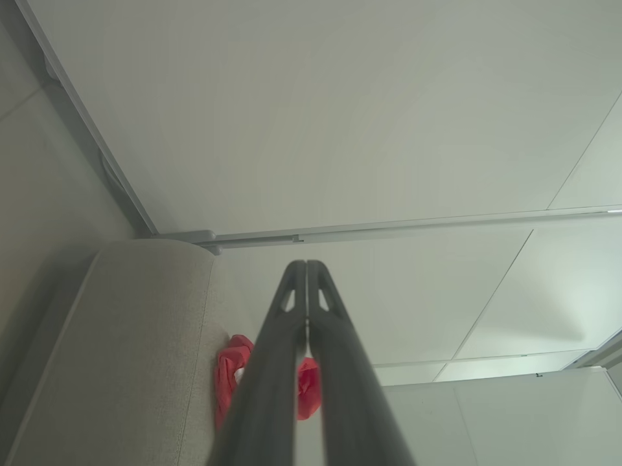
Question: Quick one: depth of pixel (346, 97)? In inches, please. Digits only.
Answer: 26.1

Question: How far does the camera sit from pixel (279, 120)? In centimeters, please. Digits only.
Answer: 68.9

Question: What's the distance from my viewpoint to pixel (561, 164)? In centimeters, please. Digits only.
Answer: 80.0

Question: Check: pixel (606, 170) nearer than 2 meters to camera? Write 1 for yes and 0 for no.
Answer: 1

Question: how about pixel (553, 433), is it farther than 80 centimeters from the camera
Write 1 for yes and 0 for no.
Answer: 1

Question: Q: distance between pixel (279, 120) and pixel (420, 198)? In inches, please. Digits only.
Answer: 17.1

